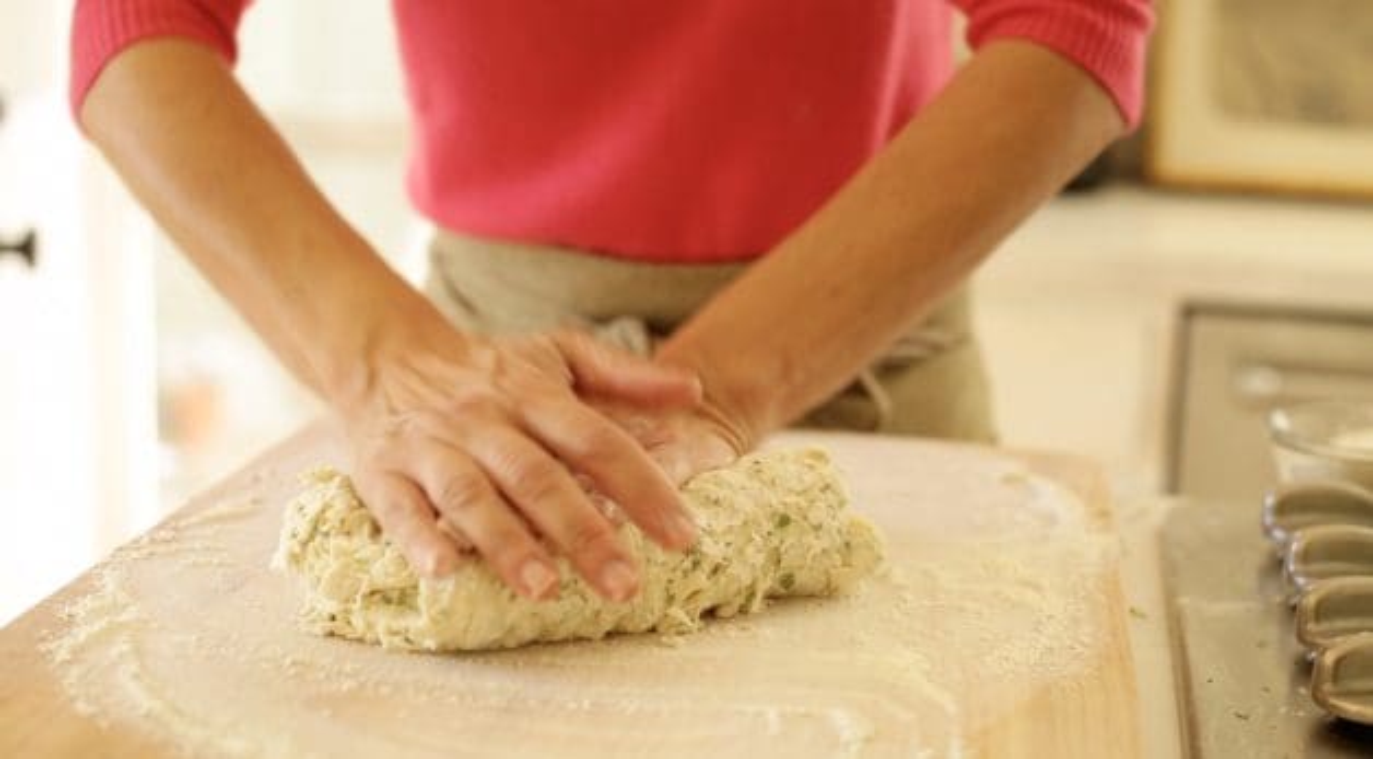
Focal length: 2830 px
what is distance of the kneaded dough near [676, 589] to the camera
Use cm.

roughly 136.2 centimetres

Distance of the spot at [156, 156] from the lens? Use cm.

roughly 151.9 centimetres

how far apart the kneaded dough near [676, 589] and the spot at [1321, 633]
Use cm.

roughly 30.4 centimetres

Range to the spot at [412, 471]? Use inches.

roughly 53.1 inches

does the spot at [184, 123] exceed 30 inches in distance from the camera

yes

